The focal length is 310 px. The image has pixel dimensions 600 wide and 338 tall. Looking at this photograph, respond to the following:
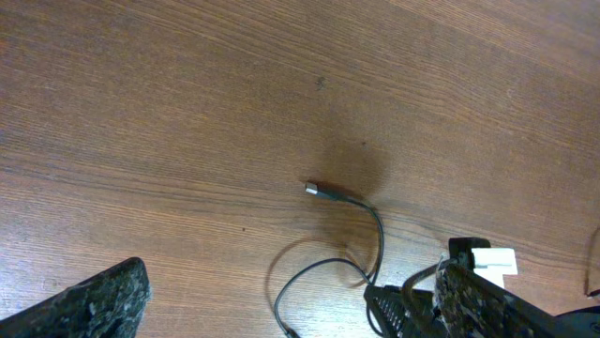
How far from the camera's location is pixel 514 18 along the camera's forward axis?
40.1cm

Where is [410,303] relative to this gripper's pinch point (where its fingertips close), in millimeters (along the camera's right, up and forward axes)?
(99, -87, 178)

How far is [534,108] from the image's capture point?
422 millimetres

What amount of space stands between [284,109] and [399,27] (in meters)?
0.172

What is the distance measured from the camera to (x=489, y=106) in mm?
402

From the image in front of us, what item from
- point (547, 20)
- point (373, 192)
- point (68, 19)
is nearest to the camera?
point (68, 19)

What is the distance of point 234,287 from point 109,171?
17.5 centimetres

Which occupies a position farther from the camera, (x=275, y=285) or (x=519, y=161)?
(x=519, y=161)

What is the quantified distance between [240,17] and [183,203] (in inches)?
7.86

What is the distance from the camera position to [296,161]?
340 mm

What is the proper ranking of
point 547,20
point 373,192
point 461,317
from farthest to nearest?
1. point 547,20
2. point 373,192
3. point 461,317

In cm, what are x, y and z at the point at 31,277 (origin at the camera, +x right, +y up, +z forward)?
(-25.2, -10.1, 28.2)

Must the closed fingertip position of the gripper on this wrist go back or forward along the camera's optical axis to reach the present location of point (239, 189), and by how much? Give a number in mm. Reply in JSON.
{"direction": "forward", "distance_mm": 230}

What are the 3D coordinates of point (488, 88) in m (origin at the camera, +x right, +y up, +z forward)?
(0.249, 0.107, 0.399)

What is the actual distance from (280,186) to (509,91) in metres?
0.336

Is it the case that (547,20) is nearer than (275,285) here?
No

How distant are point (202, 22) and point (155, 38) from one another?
1.90 inches

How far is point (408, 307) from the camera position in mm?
272

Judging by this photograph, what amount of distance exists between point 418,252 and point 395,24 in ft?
0.924

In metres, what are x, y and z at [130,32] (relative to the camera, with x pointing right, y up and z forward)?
(-0.162, 0.130, 0.287)

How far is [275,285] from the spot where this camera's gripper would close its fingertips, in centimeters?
27.0

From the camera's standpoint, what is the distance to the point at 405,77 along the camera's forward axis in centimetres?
36.6

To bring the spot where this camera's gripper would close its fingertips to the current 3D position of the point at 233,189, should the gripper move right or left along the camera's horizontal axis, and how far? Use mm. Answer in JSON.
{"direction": "left", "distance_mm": 70}

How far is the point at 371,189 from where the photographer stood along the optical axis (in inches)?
14.42

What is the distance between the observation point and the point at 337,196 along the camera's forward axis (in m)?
0.352

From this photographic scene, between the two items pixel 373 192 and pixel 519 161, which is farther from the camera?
pixel 519 161

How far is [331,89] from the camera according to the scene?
34.3cm
